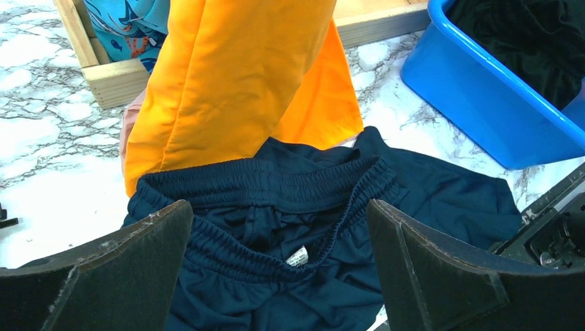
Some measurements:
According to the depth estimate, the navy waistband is 292 mm from the camera.
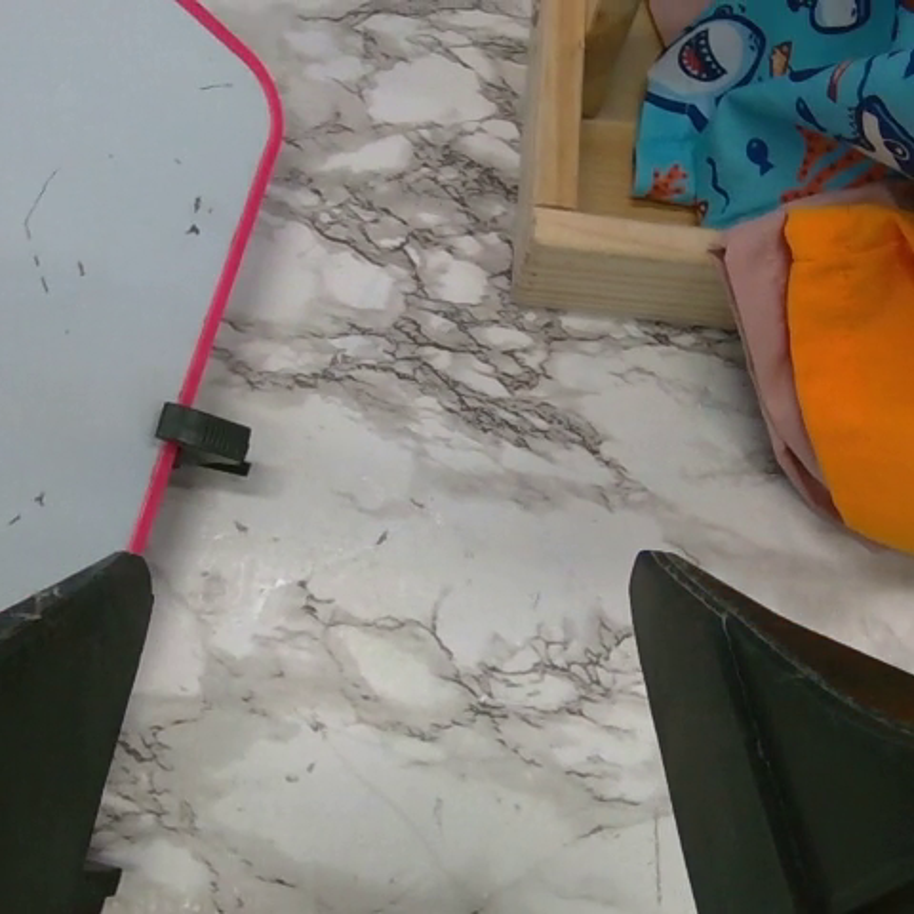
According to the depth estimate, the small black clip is 285 mm from the camera.
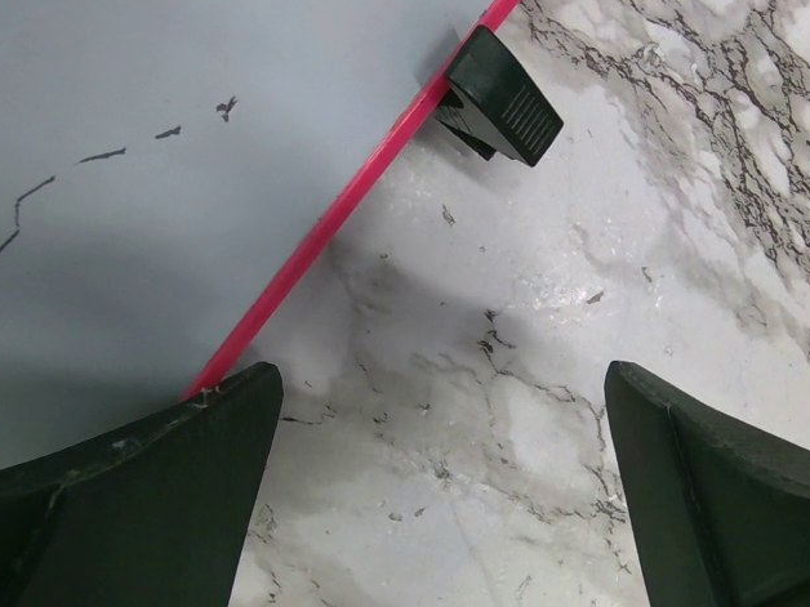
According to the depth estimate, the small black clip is 117 mm from the camera.
